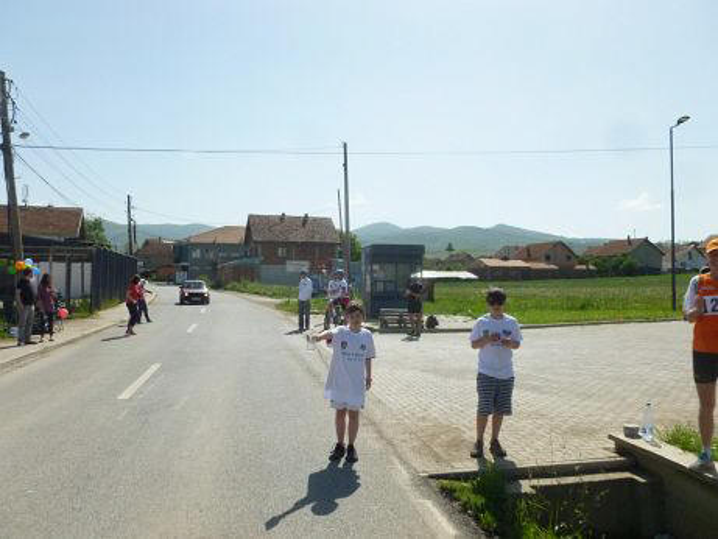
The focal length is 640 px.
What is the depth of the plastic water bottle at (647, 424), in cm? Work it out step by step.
Opposite edges: (646, 402), (649, 442)
True span: about 38.8 cm
Apparent span = sqrt((649 - 646)^2 + (442 - 402)^2) = 40 px
Depth = focal length * true span / apparent span = 640 * 38.8 / 40 = 620.8 cm
